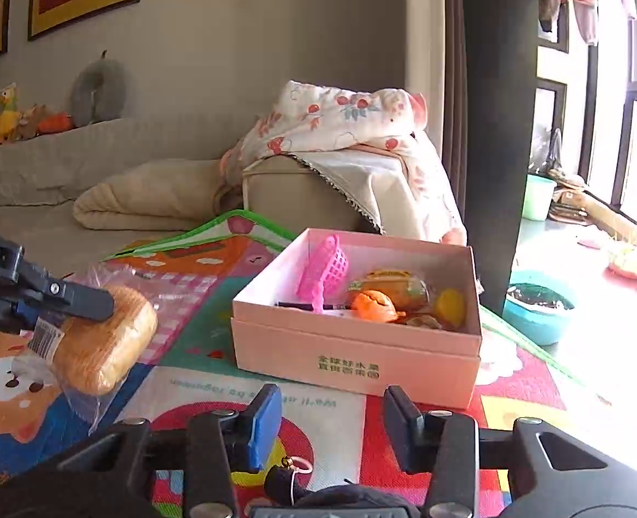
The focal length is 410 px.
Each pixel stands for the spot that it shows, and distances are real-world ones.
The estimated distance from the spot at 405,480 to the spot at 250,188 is 490 mm.
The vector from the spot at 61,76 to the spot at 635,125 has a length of 3544 mm.
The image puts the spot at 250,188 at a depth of 616 mm.
